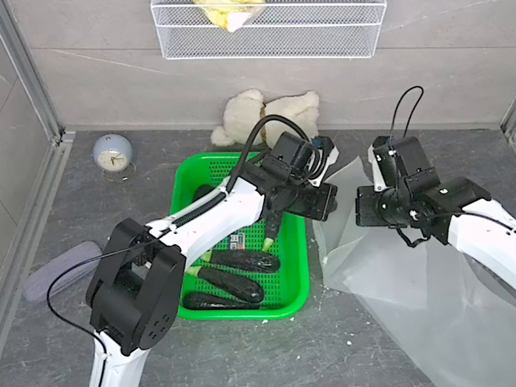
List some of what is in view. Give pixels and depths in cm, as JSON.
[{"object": "dark eggplant bottom", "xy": [193, 300], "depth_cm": 89.6}]
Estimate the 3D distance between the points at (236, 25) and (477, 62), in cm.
59.9
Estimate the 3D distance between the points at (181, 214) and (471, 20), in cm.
80.9
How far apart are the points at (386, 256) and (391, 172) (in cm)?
34.9
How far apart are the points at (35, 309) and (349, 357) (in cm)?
60.4
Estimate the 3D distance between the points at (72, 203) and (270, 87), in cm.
54.1
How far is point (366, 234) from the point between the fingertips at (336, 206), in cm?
9.8
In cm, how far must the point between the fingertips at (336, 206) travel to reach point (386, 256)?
16.3
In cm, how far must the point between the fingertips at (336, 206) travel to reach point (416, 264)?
21.6
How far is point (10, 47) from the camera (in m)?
1.046
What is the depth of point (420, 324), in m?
0.903
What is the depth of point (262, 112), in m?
1.144
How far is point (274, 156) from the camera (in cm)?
75.1
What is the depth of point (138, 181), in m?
1.130
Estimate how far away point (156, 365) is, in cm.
86.1
